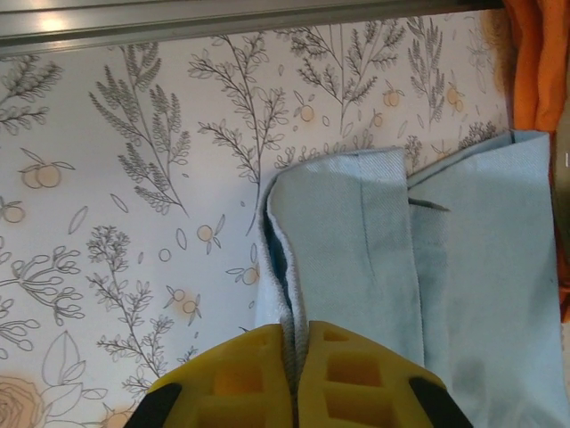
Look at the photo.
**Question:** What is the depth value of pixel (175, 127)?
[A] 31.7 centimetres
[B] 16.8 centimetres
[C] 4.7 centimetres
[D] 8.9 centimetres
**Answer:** B

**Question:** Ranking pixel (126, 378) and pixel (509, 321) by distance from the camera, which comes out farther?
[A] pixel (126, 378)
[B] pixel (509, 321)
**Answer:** B

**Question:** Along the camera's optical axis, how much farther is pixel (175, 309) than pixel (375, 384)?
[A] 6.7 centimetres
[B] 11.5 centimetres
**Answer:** B

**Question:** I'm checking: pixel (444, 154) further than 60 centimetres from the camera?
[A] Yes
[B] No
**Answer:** B

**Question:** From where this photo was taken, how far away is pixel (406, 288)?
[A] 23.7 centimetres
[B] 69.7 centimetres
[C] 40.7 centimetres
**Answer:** A

